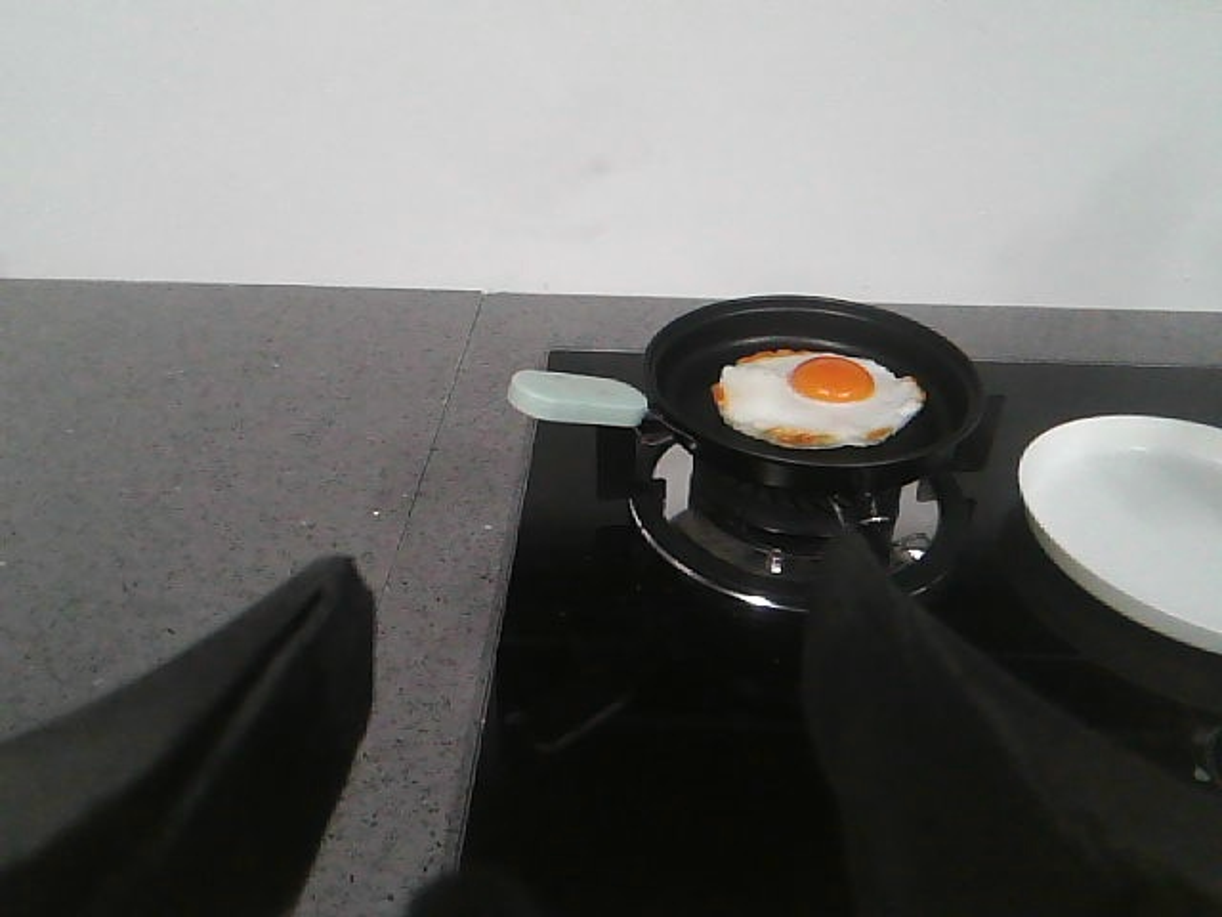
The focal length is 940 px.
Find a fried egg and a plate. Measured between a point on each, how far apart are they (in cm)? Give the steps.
Fried egg: pixel (799, 400), depth ≈ 47.0 cm
Plate: pixel (1121, 491), depth ≈ 51.6 cm
Difference in the image plane ≈ 19.0 cm
Depth difference = 51.6 - 47.0 = 4.6 cm
Distance = sqrt(difference in the image plane^2 + depth difference^2) = sqrt(19.0^2 + 4.6^2) = 19.5 cm
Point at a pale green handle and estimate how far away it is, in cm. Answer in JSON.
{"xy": [545, 396], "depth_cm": 38.8}
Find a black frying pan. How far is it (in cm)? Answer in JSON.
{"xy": [707, 339], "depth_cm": 52.1}
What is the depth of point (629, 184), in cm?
69.5
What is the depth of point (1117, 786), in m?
0.075
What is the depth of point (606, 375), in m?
0.635
